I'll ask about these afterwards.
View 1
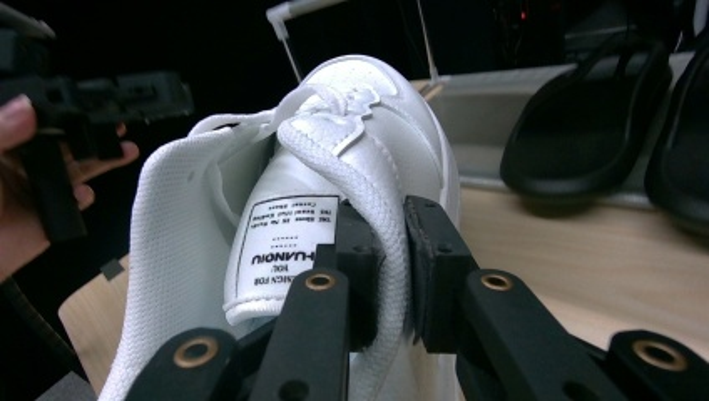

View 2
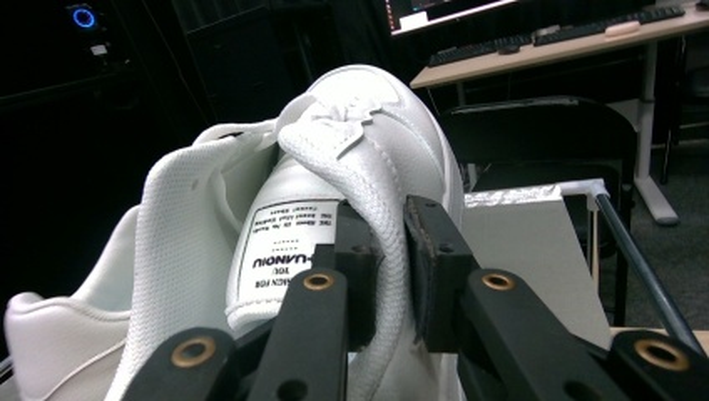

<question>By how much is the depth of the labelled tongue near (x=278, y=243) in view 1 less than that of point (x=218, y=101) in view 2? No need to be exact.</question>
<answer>1495 mm</answer>
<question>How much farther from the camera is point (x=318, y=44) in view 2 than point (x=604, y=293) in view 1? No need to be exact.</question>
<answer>1700 mm</answer>
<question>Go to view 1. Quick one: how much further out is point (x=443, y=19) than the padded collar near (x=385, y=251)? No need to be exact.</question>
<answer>1550 mm</answer>
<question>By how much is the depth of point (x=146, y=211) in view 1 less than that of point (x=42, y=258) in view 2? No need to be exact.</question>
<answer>1045 mm</answer>
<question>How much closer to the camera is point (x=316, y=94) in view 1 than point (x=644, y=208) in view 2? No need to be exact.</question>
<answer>1406 mm</answer>
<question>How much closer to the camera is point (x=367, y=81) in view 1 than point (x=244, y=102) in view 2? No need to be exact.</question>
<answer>1426 mm</answer>
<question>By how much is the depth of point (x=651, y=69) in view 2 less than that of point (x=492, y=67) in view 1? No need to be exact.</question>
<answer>279 mm</answer>
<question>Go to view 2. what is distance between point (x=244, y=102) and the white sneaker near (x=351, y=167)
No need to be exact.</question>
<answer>1637 mm</answer>
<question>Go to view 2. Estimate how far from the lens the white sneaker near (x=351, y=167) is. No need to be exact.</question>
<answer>101 mm</answer>
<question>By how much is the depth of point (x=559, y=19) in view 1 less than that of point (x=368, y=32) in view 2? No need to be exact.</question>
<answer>421 mm</answer>
